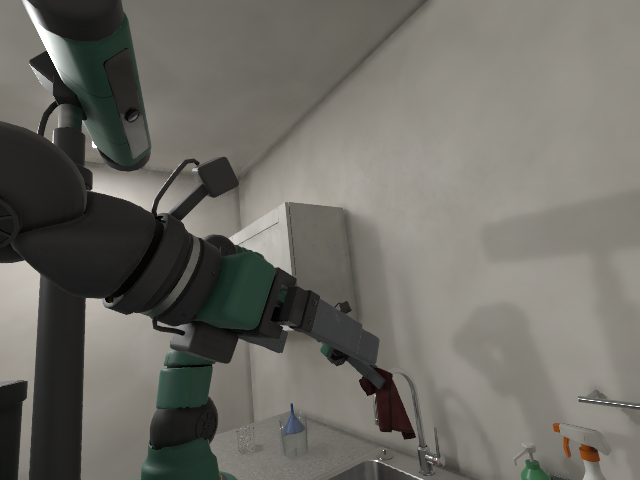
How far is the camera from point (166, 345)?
2179 millimetres

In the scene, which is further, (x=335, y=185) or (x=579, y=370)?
(x=335, y=185)

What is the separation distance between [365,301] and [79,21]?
1.34 m

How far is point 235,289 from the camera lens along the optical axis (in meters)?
0.21

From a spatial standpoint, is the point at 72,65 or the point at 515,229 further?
the point at 515,229

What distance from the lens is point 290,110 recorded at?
73.16 inches

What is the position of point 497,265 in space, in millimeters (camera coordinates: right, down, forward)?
(552, 79, 1025)

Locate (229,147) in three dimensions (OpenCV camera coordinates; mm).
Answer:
(-600, -614, 2187)

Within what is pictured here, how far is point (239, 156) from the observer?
2327 millimetres

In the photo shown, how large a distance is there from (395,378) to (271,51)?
4.832 ft

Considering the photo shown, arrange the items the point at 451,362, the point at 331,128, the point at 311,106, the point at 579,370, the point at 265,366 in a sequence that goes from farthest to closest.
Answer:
1. the point at 265,366
2. the point at 311,106
3. the point at 331,128
4. the point at 451,362
5. the point at 579,370

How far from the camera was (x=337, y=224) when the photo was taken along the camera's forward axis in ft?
5.21

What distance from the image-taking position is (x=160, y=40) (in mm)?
1303

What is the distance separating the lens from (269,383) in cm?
221.9

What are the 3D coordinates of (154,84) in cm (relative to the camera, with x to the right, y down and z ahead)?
(-77.2, -72.5, 153.7)

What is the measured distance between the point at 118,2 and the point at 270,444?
167.3 centimetres

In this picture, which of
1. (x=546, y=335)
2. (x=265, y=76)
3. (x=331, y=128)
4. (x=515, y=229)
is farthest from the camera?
(x=331, y=128)

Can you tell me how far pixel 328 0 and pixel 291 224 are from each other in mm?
858

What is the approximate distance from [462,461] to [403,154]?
1.12 meters

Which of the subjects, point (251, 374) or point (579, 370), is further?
point (251, 374)

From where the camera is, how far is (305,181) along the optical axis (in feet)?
6.30

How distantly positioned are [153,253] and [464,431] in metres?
1.24

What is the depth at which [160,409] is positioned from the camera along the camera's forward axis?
545 millimetres
